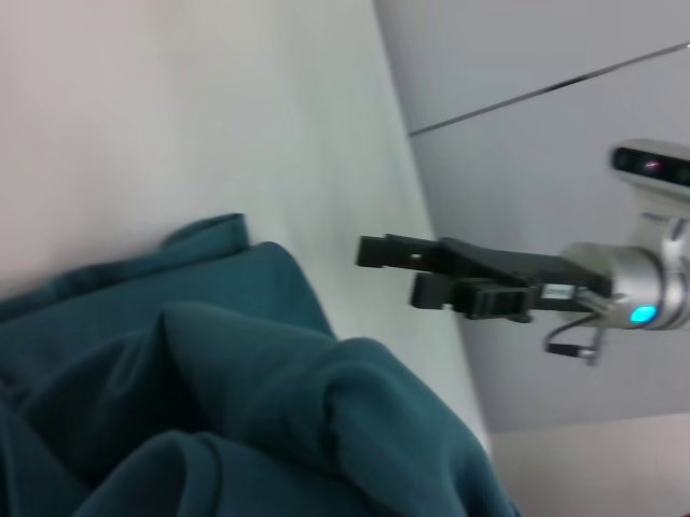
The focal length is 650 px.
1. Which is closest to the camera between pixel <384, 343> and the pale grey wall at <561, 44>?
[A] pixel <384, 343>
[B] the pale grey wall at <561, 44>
[A]
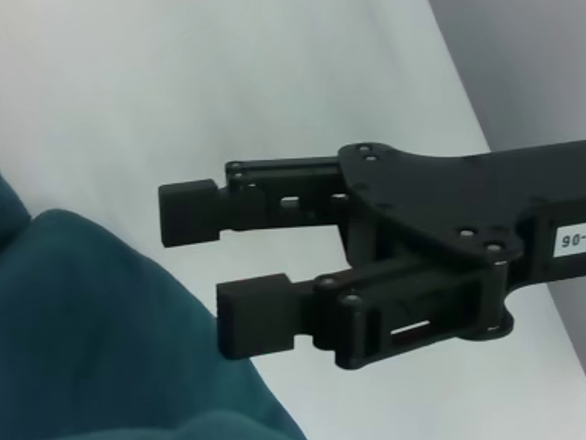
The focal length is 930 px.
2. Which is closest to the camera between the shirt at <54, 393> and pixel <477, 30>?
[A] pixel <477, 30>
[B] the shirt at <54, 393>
[B]
